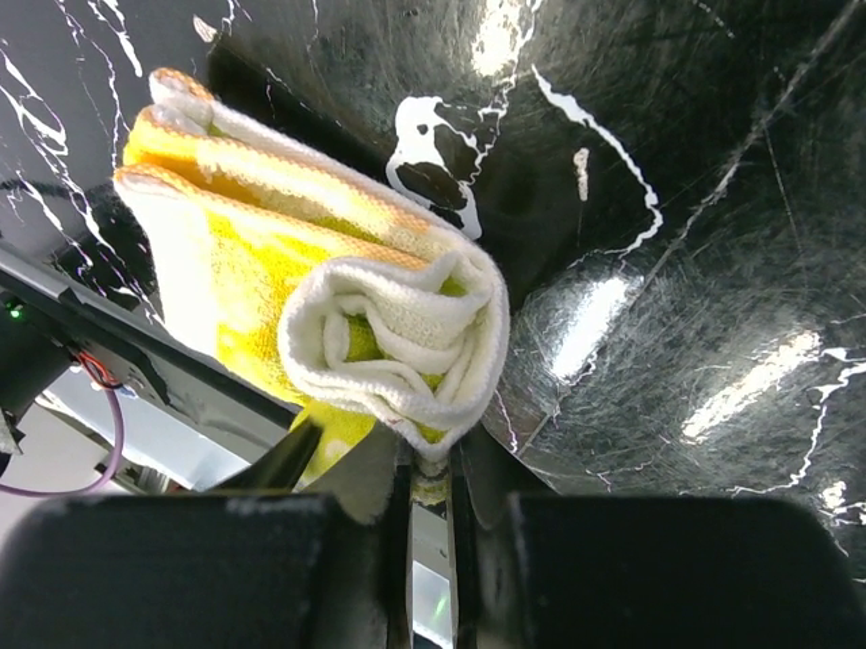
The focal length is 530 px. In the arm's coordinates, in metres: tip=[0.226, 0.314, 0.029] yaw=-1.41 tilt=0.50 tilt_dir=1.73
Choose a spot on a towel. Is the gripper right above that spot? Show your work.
Towel: pixel (332, 291)
Going straight down, the gripper lands at: (466, 345)
Gap right in the image ≈ -0.014 m
Gap up in the image ≈ 0.051 m
Image right, in the arm's axes = (cos(yaw), sin(yaw)) = (cos(-1.41), sin(-1.41)) = (0.160, -0.987)
Image up, in the arm's axes = (-sin(yaw), cos(yaw)) = (0.987, 0.160)
Move = gap right × image right + gap up × image up = -0.014 × (0.160, -0.987) + 0.051 × (0.987, 0.160) = (0.048, 0.022) m
Target = tip + move = (0.226, 0.314) + (0.048, 0.022) = (0.274, 0.336) m
Length of the move = √(0.048² + 0.022²) = 0.053 m
Lined up (within 0.02 m)? 0.053 ≥ 0.02, so no
